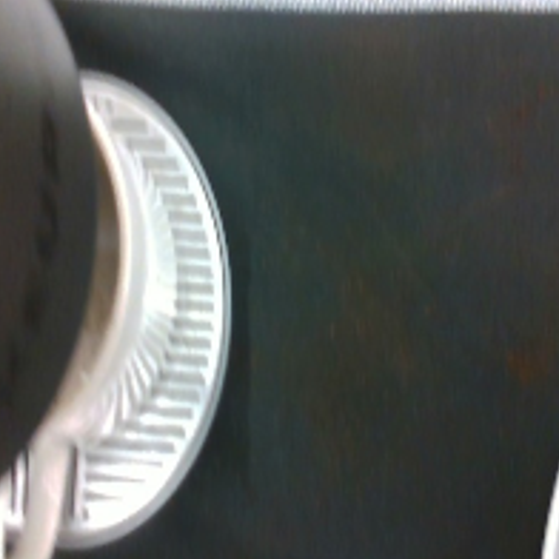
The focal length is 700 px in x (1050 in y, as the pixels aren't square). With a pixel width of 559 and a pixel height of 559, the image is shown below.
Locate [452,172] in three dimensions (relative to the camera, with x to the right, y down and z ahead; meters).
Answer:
(0.091, -0.038, 0.369)

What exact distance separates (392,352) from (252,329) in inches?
2.87

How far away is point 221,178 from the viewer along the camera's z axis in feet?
1.213

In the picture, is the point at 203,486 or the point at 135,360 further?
the point at 203,486

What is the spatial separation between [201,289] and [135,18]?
4.29 inches

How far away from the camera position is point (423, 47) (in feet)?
1.229

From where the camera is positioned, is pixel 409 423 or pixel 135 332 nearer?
pixel 135 332

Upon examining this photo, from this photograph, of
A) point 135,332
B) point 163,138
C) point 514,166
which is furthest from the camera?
point 514,166

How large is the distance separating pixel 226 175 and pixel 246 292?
4.3cm

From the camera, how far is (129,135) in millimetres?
347

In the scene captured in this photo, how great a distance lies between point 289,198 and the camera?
0.369 m

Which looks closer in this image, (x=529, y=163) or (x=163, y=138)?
(x=163, y=138)

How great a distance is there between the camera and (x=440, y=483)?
1.170ft

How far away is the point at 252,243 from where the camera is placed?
36.7 cm

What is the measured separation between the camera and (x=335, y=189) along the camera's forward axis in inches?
14.53

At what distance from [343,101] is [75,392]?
0.604 feet

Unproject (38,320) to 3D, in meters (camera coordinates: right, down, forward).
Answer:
(-0.048, 0.006, 0.142)

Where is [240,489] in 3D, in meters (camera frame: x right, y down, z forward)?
(-0.020, 0.071, 0.357)

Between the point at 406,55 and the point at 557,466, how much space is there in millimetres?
161

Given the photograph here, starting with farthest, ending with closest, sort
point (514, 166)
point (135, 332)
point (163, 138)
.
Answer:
1. point (514, 166)
2. point (163, 138)
3. point (135, 332)

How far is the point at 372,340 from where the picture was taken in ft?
1.190

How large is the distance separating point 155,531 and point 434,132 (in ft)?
0.656

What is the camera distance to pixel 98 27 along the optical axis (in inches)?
14.79
